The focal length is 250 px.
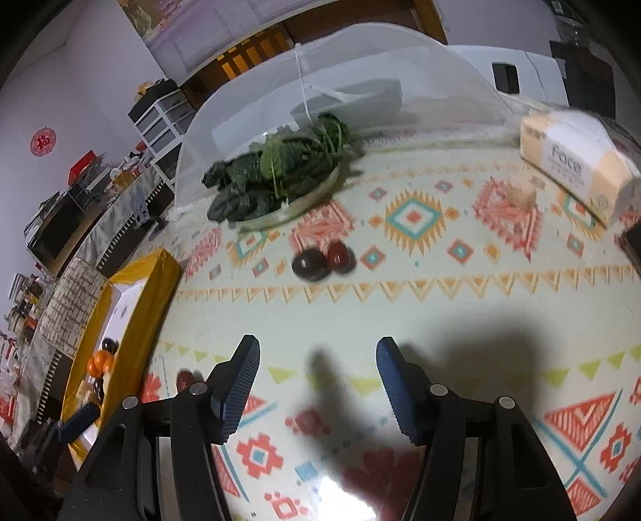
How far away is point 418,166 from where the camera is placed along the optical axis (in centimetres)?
25.0

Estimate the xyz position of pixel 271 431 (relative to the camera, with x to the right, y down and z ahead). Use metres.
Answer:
(-0.030, 0.103, 0.138)

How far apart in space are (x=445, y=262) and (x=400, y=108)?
232mm

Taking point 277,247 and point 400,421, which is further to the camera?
point 277,247

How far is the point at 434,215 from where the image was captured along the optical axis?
0.197 metres

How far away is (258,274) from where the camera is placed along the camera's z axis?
241 mm

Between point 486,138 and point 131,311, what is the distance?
22.65 inches

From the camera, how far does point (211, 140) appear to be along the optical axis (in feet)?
1.384

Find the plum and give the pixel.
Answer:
(310, 264)

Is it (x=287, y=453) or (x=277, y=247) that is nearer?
(x=287, y=453)

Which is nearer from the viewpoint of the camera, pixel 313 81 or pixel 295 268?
pixel 295 268

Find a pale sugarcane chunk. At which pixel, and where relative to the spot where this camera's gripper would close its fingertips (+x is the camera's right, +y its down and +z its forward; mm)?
(521, 196), offset (174, -105, 18)

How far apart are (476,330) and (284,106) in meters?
0.461

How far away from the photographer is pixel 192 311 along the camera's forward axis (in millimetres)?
249

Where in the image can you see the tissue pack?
(577, 168)

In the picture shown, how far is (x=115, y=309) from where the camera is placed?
0.364 m

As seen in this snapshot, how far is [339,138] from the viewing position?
0.268 m

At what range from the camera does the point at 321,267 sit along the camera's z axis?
0.634 feet

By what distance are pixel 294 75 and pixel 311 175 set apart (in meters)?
0.266

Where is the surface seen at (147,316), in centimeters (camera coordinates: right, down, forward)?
(-20.5, 4.8, 24.4)
